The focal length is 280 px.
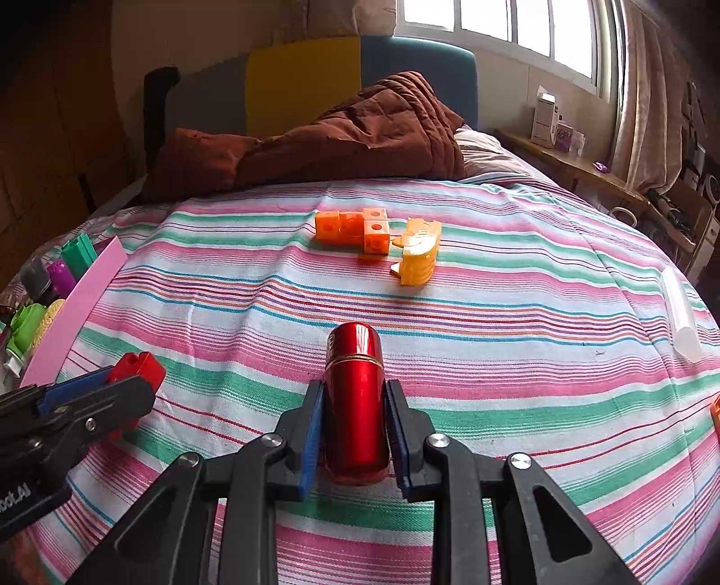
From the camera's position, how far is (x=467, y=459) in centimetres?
6.6

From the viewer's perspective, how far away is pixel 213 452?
0.101 meters

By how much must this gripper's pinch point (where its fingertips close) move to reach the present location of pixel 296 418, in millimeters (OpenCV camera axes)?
(-21, 0, -39)

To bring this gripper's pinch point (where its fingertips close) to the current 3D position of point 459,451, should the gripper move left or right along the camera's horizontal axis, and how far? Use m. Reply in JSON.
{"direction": "right", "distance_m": 0.030}

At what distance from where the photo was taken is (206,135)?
11.41 inches

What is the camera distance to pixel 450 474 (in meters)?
0.061

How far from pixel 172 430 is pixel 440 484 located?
122 mm

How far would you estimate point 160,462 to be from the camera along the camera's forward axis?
0.093 meters

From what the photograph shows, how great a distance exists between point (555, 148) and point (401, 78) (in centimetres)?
79.6

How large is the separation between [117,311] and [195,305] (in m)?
0.082

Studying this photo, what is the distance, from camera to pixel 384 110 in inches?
14.03

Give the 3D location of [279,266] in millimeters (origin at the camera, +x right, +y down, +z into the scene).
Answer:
(-53, -35, 193)

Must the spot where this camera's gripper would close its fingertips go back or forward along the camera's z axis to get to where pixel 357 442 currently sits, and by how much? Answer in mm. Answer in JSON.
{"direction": "back", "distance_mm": 39}

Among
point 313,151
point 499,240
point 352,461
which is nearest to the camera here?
point 352,461

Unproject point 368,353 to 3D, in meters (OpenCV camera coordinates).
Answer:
(0.006, 0.017, 0.115)

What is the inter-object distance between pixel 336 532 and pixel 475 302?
15.6 centimetres

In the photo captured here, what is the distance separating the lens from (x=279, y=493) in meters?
0.063

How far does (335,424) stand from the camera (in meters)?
0.097

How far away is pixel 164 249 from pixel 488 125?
1.234 m

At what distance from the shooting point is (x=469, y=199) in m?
0.285

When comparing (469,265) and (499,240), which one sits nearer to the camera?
(469,265)

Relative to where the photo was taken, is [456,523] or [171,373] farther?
[171,373]

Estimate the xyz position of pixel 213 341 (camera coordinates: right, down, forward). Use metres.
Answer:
(-0.083, 0.016, 0.148)

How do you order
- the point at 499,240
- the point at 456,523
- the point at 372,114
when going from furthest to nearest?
the point at 372,114
the point at 499,240
the point at 456,523

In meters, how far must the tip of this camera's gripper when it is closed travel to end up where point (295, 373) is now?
0.031

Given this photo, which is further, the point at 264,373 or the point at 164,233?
the point at 164,233

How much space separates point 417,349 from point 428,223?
4.21 inches
